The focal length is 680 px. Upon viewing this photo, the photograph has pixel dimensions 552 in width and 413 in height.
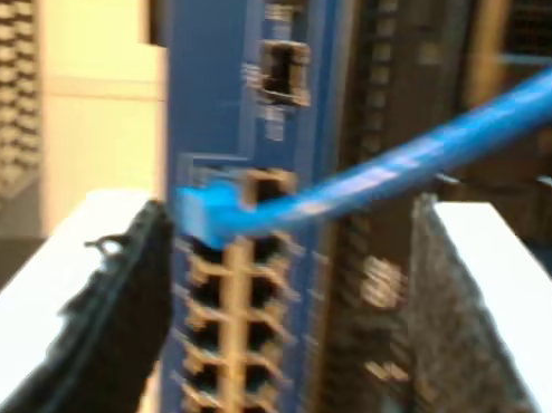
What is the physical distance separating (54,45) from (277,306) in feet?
8.395

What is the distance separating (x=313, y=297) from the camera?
189mm

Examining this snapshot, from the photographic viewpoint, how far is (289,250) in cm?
18.7

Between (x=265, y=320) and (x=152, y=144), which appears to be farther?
(x=152, y=144)

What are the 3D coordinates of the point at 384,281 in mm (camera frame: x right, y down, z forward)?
(29, 20, 181)

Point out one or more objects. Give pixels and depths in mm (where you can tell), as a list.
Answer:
- cable [446, 145]
- blue network switch [212, 84]: 173 mm

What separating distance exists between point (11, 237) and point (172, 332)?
337 mm

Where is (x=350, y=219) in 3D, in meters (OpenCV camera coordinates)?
(0.019, 0.003, 0.176)

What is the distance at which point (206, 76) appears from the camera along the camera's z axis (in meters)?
0.173

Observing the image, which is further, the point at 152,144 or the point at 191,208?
the point at 152,144

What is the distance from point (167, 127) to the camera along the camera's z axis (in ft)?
0.582

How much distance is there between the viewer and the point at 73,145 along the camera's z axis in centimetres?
256.5

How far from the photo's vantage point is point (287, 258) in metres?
0.188

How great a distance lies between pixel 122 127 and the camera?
102.40 inches

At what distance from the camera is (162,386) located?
203 mm

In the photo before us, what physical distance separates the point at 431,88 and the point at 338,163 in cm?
2.9

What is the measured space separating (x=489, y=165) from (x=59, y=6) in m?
2.561
